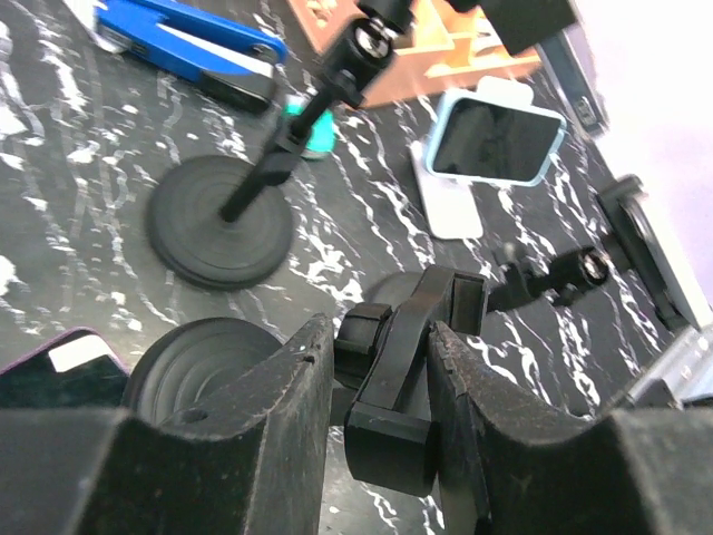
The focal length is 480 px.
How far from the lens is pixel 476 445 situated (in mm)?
74

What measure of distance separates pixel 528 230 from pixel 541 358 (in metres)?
0.153

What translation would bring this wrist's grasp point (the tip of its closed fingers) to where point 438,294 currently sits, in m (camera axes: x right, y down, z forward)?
(0.019, -0.010, 0.004)

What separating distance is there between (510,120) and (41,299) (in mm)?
391

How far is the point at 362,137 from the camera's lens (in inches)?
19.32

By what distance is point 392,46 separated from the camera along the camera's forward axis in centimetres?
21.5

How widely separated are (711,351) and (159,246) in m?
0.742

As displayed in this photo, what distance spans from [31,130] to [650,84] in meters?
0.715

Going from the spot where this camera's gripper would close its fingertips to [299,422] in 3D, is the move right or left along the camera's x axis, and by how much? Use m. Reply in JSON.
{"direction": "left", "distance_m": 0.019}

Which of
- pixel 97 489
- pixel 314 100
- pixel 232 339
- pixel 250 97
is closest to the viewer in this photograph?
pixel 97 489

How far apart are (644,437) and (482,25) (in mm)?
613

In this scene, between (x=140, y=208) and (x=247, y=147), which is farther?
(x=247, y=147)

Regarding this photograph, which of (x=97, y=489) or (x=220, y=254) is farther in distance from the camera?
(x=220, y=254)

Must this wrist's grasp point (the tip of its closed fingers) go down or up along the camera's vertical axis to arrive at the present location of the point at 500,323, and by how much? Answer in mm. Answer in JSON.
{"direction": "down", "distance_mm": 40}

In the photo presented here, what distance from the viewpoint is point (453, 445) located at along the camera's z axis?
95 millimetres

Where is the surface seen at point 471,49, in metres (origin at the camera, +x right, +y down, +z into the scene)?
(0.131, -0.245, 0.535)

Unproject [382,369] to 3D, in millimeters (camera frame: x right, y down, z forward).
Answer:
(7, 27, 128)

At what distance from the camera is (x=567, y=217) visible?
607 millimetres

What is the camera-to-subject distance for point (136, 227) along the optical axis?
363 mm

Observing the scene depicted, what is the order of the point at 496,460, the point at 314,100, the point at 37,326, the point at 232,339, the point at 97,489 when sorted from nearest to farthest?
the point at 97,489, the point at 496,460, the point at 314,100, the point at 232,339, the point at 37,326

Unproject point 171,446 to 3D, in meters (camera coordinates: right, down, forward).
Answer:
(-0.016, 0.016, 0.043)

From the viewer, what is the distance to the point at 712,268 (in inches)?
25.62

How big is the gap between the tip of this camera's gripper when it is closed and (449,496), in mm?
56

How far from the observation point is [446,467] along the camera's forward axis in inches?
4.27

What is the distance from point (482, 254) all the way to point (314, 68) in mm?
260

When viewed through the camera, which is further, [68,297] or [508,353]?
[508,353]

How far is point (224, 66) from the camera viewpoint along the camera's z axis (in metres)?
0.411
